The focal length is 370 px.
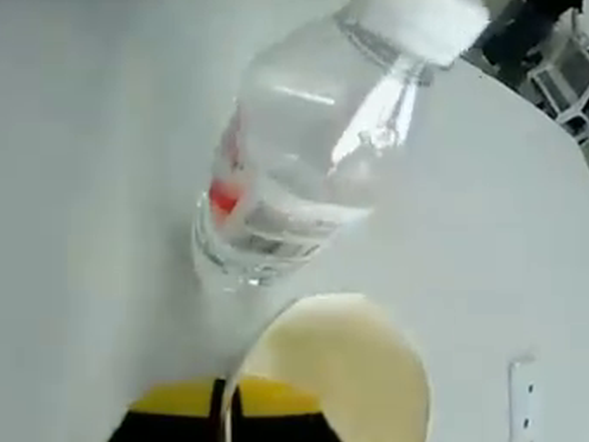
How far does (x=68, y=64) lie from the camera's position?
214 millimetres

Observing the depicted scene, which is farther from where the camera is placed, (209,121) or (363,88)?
(209,121)

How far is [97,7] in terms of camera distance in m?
0.252

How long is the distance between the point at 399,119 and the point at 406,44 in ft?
0.073

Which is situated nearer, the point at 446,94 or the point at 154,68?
the point at 154,68

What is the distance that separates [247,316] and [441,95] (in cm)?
36.1

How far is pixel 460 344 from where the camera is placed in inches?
9.77

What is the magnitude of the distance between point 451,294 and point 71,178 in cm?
28.0

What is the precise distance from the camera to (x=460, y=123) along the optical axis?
393 millimetres

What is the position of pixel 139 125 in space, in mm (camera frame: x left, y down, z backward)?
(100, -64, -216)

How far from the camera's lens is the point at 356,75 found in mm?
81

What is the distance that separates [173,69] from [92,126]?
0.274ft

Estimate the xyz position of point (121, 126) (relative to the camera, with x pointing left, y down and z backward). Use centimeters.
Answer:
(11.0, -6.2, -21.0)

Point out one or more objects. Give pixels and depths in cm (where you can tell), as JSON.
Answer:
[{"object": "white table", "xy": [0, 249], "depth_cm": 14.6}, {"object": "pale yellow round lid-like disc", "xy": [335, 382]}]

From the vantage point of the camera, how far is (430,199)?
0.301m

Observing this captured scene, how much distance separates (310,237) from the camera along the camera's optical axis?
0.123 m

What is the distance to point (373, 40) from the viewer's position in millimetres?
75

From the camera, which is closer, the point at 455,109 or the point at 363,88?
the point at 363,88
